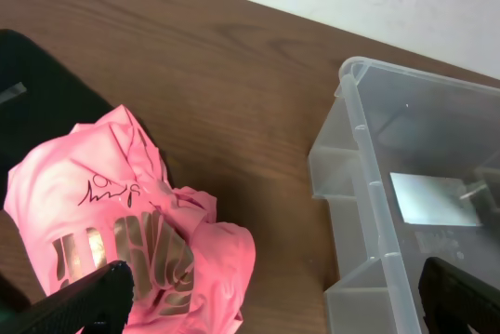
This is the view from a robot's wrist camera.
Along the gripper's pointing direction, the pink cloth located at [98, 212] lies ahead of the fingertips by 121 mm.
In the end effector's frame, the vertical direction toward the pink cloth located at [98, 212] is down.
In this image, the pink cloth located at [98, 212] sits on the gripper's left.
